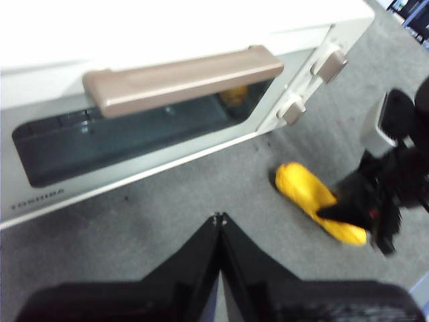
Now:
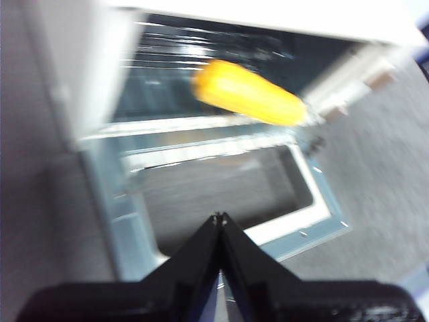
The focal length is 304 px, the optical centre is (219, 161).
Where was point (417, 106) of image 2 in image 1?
[407, 76]
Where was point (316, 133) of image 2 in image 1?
[288, 136]
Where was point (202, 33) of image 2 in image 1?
hidden
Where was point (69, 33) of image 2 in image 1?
out of view
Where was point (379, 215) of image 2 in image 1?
hidden
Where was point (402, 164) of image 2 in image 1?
hidden
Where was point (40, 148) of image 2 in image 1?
out of view
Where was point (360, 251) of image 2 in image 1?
[360, 259]
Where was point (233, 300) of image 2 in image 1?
on the gripper
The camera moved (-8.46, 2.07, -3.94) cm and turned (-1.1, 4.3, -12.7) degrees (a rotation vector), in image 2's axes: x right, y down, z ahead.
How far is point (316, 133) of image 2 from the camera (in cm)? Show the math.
Match in image 1: (288, 136)
Lens distortion: small
Without the rotation = (288, 136) rotated by (1.1, -4.3, 12.7) degrees = (269, 144)
Shift in x = 269 − 316 = -47 px
Pixels from centre = 269 − 219 = 50 px
Depth = (focal length × move right − pixels from centre × move ahead) ÷ shift = (304 × (-8.46) − 50 × (-3.94)) ÷ (-47) = (-2571.84 − (-197)) ÷ (-47) = -2374.84 ÷ (-47) = 50.5 cm
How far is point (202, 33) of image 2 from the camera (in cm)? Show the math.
Match in image 1: hidden, so can't triangulate
Estimated depth ≈ 41.9 cm
